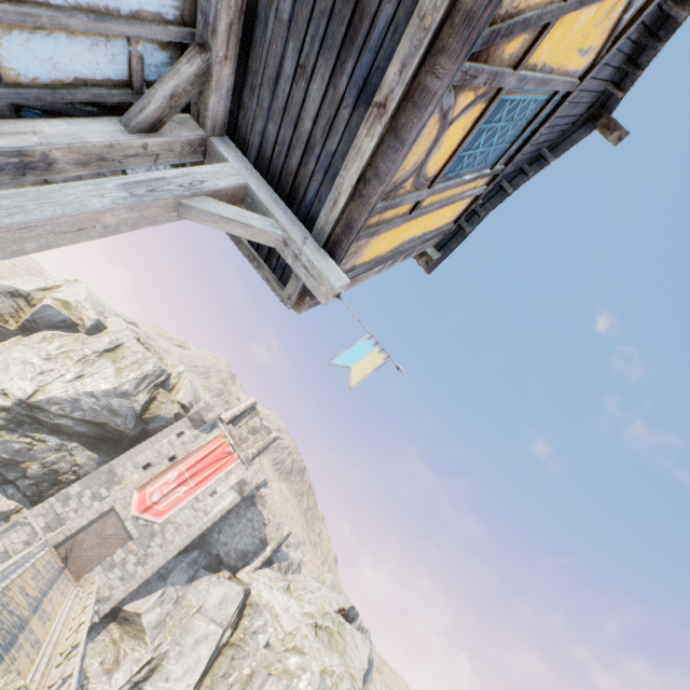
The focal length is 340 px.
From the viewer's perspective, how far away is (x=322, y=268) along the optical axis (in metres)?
2.85

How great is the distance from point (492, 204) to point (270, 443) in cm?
3793

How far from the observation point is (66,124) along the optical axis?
2.45 meters

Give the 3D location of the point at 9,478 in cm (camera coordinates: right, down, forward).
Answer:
(-2437, 966, 2503)

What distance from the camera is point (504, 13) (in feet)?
6.01

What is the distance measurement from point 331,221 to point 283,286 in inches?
43.8

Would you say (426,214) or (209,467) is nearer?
(426,214)

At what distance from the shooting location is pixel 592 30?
110 inches

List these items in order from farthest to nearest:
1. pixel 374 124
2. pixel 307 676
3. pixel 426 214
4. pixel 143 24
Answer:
pixel 307 676 → pixel 426 214 → pixel 143 24 → pixel 374 124

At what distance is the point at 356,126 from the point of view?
229cm

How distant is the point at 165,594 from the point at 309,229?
3430 cm

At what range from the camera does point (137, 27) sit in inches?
94.5

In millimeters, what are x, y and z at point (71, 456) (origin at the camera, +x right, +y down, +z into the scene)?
(-21575, 8809, 27234)

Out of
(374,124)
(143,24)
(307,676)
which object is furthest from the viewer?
(307,676)

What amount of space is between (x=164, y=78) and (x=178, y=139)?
41 cm

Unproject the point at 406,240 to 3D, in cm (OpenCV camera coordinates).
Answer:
(76, -128, 424)

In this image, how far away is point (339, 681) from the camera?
2656cm

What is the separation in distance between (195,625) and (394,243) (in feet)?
112

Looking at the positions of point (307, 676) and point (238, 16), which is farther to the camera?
point (307, 676)

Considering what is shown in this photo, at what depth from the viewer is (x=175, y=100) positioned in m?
2.67

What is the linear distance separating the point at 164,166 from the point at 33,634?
1898 cm

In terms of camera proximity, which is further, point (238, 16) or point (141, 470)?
point (141, 470)

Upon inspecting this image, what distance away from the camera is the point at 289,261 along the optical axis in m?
3.04
